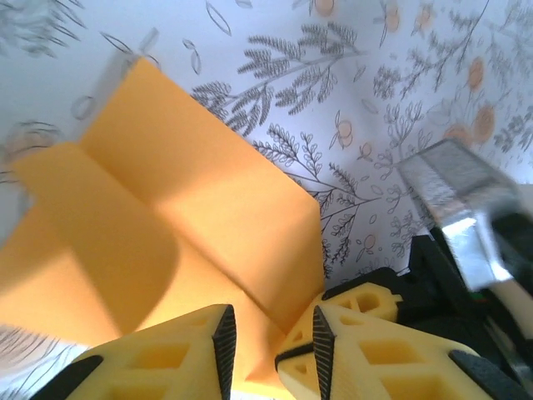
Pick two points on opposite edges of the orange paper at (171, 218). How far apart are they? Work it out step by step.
True size ≈ 13.4 cm
Opposite edges: (18, 174), (320, 261)
Size in the image = √((320 − 18)² + (261 − 174)²) = 314 px
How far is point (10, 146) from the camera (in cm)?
9.9
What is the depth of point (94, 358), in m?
0.06
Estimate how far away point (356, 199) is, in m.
0.18
